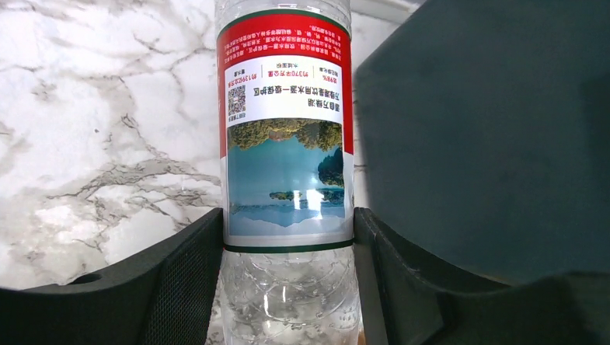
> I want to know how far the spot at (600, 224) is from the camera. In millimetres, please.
161 mm
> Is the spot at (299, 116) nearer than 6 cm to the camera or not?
no
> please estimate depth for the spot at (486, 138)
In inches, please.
8.6 in
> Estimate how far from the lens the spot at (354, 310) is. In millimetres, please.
139 mm
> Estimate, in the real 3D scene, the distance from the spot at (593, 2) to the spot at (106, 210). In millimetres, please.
327 mm
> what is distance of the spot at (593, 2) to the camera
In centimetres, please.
15.9 cm
